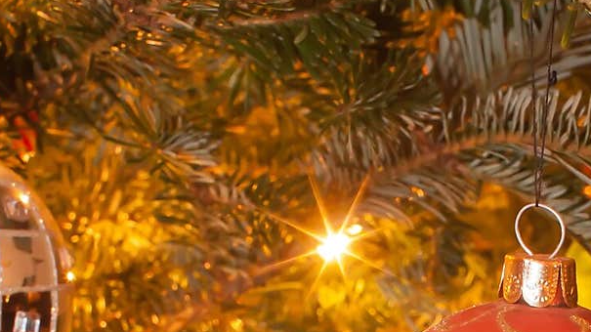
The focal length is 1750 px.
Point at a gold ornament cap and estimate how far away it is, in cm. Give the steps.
Pixel: (538, 271)
Edge pixels: (533, 205), (541, 309)
Apparent size = sqrt((541 - 533)**2 + (309 - 205)**2) = 104 px
Physical size ~ 2.1 cm
Depth = focal length * physical size / apparent size = 1750 * 2.1 / 104 = 35.3 cm
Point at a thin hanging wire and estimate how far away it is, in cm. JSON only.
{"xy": [543, 106], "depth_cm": 38.4}
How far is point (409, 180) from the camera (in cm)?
41.5
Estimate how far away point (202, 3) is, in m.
0.363
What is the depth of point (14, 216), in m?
0.358
